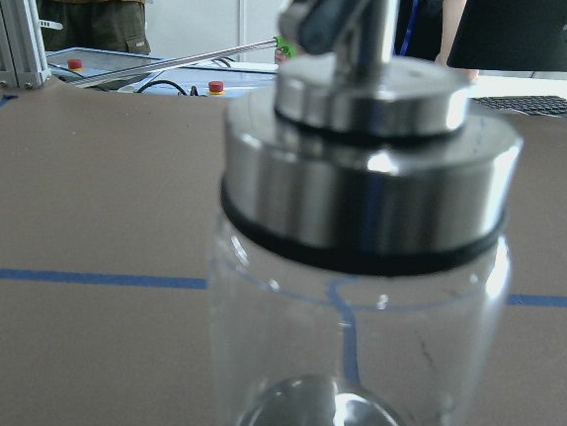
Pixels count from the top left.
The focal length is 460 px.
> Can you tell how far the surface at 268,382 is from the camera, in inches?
6.8 inches
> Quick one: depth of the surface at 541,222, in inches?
15.2 inches
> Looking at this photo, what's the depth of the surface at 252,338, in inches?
7.1 inches
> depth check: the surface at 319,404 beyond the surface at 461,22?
No
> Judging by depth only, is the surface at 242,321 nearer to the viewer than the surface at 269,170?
No
